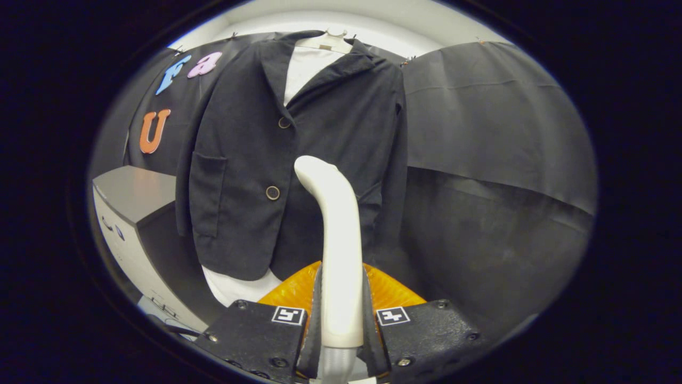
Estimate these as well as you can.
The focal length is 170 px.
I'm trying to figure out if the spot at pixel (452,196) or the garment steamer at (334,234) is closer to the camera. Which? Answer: garment steamer at (334,234)
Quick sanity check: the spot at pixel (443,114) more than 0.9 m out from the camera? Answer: No
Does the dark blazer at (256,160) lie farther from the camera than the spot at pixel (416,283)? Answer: No
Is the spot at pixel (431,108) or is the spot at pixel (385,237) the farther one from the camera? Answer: spot at pixel (431,108)
